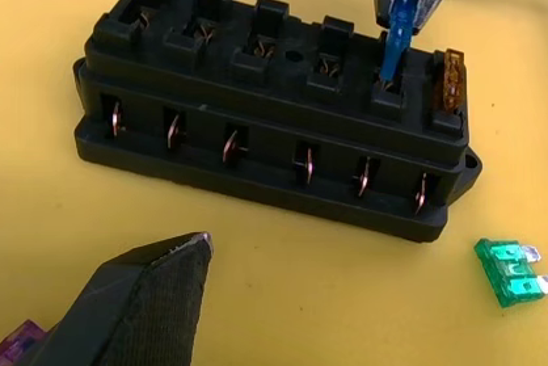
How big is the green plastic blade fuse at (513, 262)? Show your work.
True size ≈ 1.7 cm
Endpoints: (503, 240), (531, 301)
Size in pixels = √((531 − 503)² + (301 − 240)²) = 67 px
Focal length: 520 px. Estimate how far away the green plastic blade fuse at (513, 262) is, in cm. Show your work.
Distance = focal length × true size / size in pixels = 520 × 1.7 / 67 = 13.2 cm
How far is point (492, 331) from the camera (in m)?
0.118
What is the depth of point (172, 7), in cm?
13.0
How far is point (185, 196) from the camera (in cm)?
12.8
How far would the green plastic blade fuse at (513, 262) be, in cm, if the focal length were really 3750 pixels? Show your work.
Distance = focal length × true size / size in pixels = 3750 × 1.7 / 67 = 95.1 cm
